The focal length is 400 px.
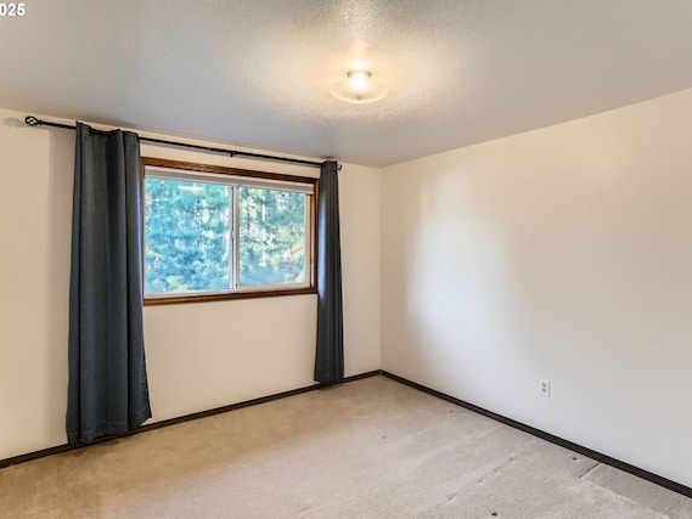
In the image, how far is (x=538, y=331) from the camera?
2880 millimetres

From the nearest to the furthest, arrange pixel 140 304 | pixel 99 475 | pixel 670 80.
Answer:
pixel 670 80, pixel 99 475, pixel 140 304

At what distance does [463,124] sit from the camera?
9.10ft

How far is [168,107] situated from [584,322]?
9.97ft

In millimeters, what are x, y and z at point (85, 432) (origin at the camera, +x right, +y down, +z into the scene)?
(-1726, 1147, 2690)

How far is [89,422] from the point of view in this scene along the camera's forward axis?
2697 millimetres

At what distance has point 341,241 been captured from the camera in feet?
13.4

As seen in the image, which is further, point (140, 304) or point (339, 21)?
point (140, 304)

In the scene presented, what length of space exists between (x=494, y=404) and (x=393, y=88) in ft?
8.34

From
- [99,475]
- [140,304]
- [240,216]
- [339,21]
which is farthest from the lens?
[240,216]

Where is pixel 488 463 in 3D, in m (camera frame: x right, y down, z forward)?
(0.90, 1.30, 2.49)

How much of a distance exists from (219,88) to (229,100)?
18cm

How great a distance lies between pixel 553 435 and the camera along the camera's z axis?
2.77 metres

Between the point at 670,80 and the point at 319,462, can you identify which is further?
the point at 319,462

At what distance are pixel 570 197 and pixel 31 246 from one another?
3.62 meters

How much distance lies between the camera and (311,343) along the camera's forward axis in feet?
12.8

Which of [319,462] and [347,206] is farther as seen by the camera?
[347,206]

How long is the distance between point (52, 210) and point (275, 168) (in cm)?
170

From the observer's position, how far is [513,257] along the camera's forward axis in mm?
3042

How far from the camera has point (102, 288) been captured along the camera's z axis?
2781 millimetres

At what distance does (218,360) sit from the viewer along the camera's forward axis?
338 cm

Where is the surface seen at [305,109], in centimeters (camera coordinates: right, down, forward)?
(-25, -95, 253)

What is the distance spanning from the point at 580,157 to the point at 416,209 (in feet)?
5.21
